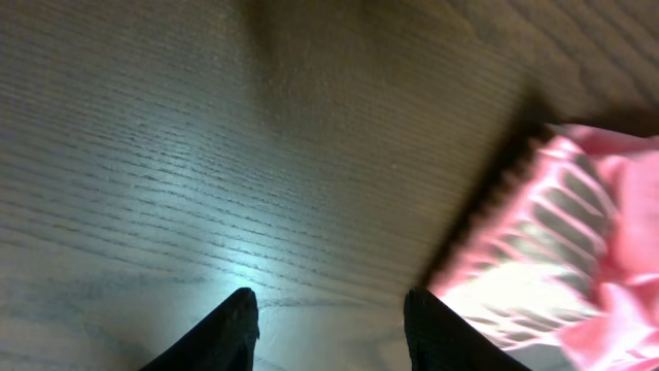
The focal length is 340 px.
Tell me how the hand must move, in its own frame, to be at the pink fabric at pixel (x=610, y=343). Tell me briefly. 0.189 m right, 0.124 m down and 0.086 m forward in the gripper frame.
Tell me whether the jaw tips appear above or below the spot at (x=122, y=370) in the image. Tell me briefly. In the image, the jaw tips are above the spot at (x=122, y=370).
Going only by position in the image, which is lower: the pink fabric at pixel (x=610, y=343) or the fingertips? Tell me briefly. In the image, the pink fabric at pixel (x=610, y=343) appears lower than the fingertips.
